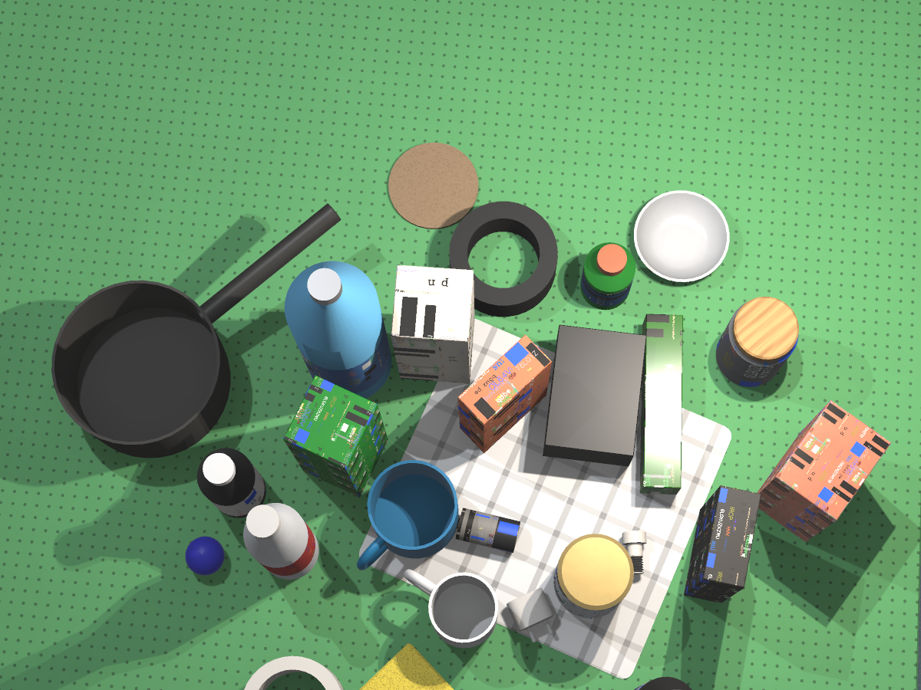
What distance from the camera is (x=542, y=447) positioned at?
6.083 feet

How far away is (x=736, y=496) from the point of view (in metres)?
1.670

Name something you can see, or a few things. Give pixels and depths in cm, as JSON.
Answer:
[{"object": "box", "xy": [504, 393], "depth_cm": 170.0}, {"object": "battery", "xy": [487, 530], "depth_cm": 180.2}]

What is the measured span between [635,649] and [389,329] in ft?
1.384

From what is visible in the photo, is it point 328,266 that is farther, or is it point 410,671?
point 410,671

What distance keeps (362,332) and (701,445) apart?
42.0cm

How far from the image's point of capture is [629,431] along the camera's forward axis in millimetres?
1790

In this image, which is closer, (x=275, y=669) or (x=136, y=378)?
(x=275, y=669)

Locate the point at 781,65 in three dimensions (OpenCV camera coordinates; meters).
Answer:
(0.353, -0.307, 1.948)

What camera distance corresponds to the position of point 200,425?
1812 mm

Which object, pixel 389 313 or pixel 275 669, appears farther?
pixel 389 313

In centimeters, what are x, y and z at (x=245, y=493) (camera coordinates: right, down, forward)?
(-21.1, 14.6, 174.2)

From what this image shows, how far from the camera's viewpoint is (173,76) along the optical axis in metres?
1.955

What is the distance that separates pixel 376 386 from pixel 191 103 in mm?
385

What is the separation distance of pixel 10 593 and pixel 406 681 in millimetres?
421

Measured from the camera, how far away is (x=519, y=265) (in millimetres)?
1900

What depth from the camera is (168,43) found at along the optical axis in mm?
1964

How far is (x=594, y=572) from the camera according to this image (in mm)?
1714
